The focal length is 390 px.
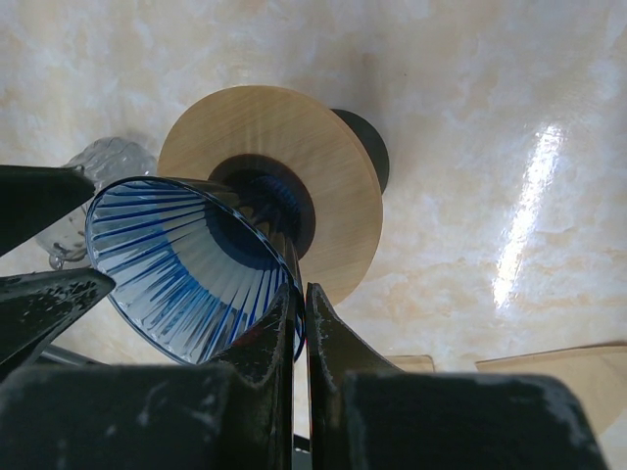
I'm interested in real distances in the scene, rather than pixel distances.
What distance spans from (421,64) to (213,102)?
0.17 metres

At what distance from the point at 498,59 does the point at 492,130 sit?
47mm

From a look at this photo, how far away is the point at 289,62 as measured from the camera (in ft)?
0.98

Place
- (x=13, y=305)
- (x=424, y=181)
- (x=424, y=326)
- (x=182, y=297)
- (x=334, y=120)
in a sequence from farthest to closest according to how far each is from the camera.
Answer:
1. (x=424, y=326)
2. (x=424, y=181)
3. (x=182, y=297)
4. (x=334, y=120)
5. (x=13, y=305)

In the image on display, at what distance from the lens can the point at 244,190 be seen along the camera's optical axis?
170 millimetres

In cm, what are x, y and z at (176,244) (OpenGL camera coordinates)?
(-6.3, -0.3, -17.7)

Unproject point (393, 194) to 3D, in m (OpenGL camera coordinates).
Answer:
(0.065, 0.035, -0.311)

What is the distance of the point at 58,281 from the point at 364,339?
298mm

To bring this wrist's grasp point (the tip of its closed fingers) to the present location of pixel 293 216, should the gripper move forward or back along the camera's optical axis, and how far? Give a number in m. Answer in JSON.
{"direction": "forward", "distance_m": 0.032}

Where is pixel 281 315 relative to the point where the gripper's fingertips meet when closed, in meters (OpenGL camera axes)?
(-0.005, -0.001, 0.043)

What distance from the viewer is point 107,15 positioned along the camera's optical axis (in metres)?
0.33

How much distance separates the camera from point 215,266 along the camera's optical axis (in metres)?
0.19

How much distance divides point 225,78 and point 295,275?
0.24 meters

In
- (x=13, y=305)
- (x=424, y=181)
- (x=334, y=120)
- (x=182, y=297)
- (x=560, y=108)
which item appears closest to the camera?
(x=13, y=305)

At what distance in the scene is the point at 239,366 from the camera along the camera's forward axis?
7.3 centimetres

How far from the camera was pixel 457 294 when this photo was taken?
0.33 metres

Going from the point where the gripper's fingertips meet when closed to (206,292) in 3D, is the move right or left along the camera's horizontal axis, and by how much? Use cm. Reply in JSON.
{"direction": "left", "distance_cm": 4.9}

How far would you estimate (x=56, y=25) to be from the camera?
35.1 centimetres

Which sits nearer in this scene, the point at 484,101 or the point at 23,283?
the point at 23,283

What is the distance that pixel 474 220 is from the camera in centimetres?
29.8

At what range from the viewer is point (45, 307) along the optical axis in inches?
4.73

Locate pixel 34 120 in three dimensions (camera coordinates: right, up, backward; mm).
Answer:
(-296, 125, -402)

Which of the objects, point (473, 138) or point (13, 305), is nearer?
point (13, 305)

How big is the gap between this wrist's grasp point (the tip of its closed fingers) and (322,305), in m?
0.04

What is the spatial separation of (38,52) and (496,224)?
447 mm

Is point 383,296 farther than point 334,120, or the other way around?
point 383,296

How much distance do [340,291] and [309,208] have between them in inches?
1.80
